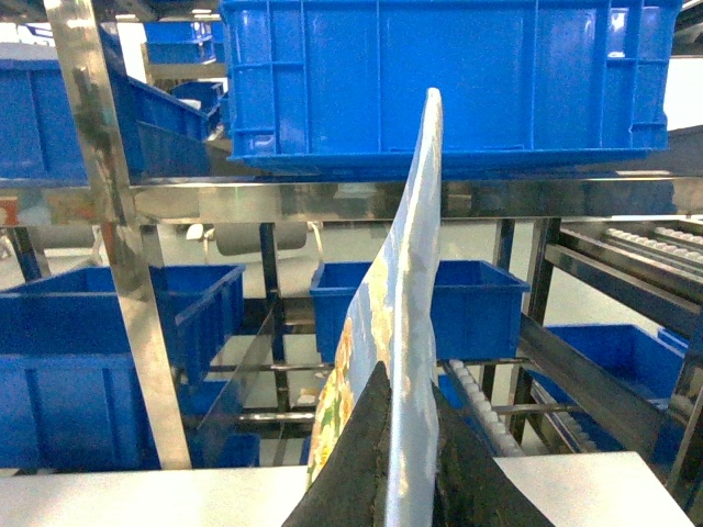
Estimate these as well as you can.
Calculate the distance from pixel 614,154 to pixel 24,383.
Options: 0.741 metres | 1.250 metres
0.741 metres
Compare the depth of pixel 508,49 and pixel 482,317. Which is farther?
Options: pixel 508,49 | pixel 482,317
pixel 482,317
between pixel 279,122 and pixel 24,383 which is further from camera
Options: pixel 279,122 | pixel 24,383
pixel 24,383
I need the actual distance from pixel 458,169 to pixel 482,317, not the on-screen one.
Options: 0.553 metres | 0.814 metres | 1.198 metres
0.553 metres
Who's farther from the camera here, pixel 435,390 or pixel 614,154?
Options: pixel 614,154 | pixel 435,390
pixel 614,154
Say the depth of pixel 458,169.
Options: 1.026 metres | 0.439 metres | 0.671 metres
0.439 metres
